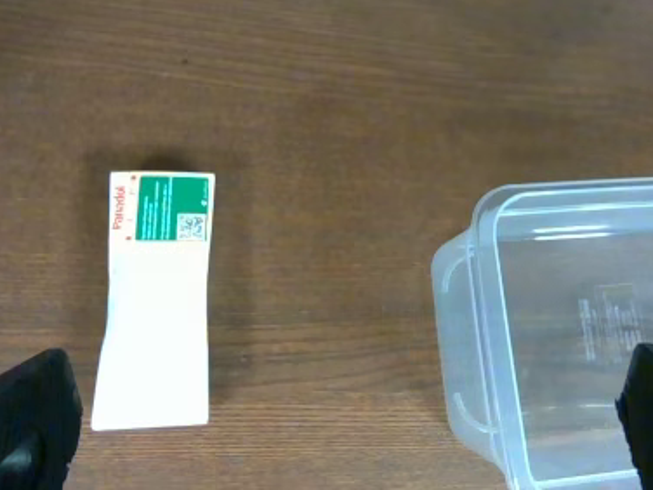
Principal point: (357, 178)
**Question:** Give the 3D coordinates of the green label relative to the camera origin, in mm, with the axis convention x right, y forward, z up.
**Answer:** (-92, 281, -8)

